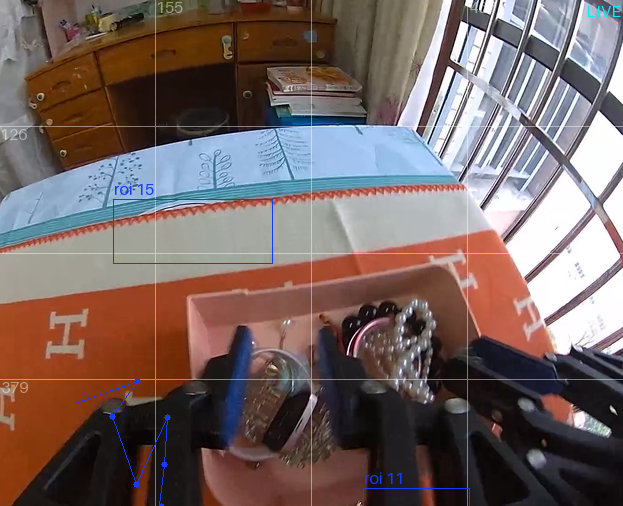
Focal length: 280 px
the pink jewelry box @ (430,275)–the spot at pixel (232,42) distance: 95.0 centimetres
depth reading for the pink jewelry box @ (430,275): 18.9 centimetres
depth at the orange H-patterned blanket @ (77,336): 15.9 centimetres
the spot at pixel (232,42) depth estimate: 71.6 centimetres
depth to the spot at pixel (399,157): 33.6 centimetres
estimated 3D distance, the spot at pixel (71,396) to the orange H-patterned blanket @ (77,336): 5.1 centimetres
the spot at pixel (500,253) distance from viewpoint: 26.3 centimetres
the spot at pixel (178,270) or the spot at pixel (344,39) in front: the spot at pixel (178,270)
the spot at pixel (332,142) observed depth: 33.6 centimetres
